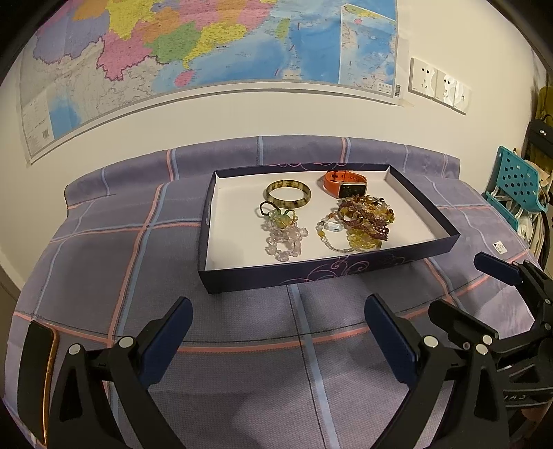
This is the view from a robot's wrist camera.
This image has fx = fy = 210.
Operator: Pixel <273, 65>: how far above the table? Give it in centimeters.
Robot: 17.9 centimeters
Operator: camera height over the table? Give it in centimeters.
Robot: 16.1 centimeters
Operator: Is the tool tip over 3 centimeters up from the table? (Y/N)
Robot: Y
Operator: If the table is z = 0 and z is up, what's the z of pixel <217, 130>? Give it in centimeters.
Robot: 5.9 centimeters
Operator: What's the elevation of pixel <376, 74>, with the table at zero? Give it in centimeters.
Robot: 19.1 centimeters
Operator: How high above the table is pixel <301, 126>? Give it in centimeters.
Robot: 5.8 centimeters
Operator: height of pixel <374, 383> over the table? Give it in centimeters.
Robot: 0.0 centimeters
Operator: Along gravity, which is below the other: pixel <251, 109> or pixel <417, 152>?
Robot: pixel <417, 152>
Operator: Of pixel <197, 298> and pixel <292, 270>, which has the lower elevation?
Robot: pixel <197, 298>
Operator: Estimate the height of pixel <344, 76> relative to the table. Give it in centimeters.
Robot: 17.0 centimeters
